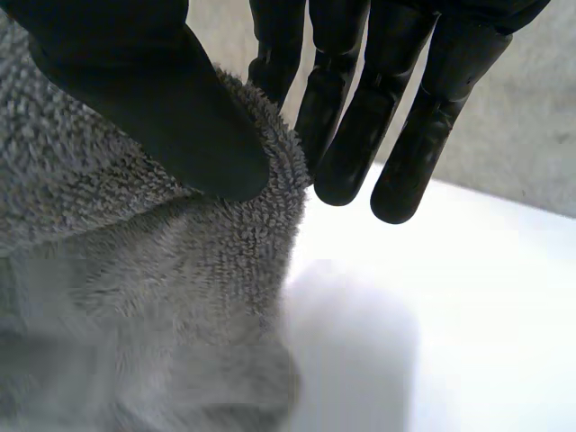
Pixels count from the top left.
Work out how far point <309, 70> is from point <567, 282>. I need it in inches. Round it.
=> 19
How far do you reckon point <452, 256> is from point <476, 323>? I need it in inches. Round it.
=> 4
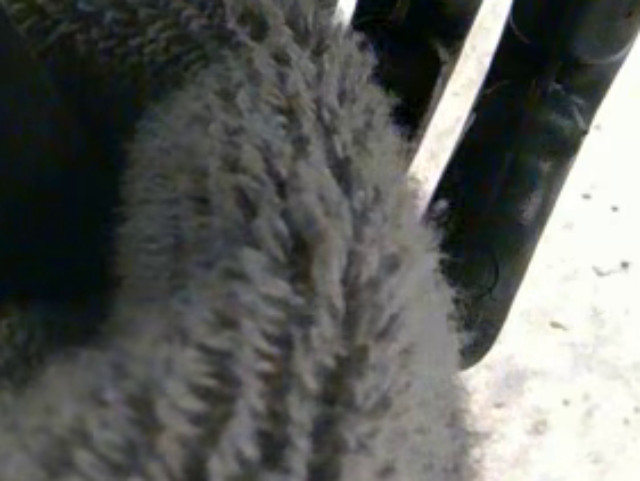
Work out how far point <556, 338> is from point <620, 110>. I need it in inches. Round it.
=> 7
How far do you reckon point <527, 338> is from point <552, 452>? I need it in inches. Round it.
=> 3
